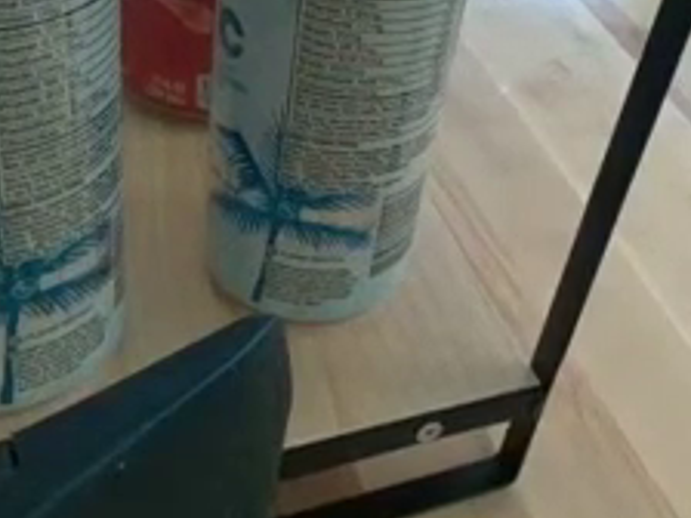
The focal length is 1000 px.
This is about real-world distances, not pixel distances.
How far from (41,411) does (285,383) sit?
6.53 inches

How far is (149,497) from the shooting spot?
0.272 ft

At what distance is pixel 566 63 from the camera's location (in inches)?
19.69

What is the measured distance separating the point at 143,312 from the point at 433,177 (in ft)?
0.528

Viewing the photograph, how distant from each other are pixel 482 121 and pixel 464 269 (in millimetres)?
107

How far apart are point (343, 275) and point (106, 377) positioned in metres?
0.064

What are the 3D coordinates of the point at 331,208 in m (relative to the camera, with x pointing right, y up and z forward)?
(-0.002, 0.013, 0.250)

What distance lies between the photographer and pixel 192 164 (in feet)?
1.111

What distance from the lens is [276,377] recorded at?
0.106 metres

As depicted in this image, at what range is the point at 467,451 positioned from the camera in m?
0.319

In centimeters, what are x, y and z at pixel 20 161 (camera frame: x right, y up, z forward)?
(-6.1, 1.9, 21.0)

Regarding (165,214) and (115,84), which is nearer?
(115,84)

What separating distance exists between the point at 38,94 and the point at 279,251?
79 mm

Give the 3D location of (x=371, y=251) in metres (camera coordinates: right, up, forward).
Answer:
(0.008, 0.002, 0.263)

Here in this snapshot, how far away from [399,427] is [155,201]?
107 mm

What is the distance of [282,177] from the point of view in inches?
9.72

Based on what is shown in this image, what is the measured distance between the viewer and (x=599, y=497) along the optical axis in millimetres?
312

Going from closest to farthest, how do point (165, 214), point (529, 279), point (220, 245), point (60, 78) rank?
point (60, 78)
point (220, 245)
point (165, 214)
point (529, 279)

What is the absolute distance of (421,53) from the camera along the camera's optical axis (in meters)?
0.223

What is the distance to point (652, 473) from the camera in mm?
319

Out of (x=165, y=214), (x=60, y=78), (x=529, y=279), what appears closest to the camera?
(x=60, y=78)

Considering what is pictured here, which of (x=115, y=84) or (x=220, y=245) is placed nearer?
(x=115, y=84)
